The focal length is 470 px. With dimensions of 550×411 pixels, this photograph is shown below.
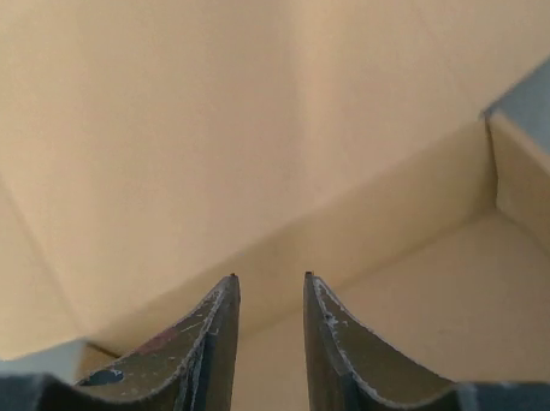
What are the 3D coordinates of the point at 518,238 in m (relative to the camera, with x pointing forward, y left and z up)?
(0.252, -0.132, -0.018)

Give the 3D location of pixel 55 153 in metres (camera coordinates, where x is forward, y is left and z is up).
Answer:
(0.293, 0.135, 0.032)

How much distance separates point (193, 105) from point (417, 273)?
0.524ft

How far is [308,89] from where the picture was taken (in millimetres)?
254

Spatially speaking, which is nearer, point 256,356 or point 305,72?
point 305,72

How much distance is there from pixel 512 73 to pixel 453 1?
46 millimetres

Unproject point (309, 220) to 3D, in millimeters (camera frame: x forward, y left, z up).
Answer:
(272, -20, -9)

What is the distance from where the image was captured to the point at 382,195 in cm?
26.1

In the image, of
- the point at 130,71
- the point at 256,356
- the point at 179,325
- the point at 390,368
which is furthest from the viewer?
the point at 256,356

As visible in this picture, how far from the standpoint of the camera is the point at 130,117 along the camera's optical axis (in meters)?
0.28

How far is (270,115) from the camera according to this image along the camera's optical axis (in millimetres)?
262

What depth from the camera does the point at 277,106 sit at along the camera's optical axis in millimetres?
260

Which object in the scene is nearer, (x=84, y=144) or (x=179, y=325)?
(x=179, y=325)

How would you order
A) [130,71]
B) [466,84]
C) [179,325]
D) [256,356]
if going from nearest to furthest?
[179,325], [466,84], [130,71], [256,356]

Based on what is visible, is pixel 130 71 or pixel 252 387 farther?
pixel 252 387

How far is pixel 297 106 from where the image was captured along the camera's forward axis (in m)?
0.26

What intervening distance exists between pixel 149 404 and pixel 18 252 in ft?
1.01

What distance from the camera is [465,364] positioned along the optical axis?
0.27 metres

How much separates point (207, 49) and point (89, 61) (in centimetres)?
7.2

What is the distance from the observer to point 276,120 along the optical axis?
0.26 meters

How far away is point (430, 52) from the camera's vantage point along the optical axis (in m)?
0.24

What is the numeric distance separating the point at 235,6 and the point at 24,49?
131 mm

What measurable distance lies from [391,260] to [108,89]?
0.629ft
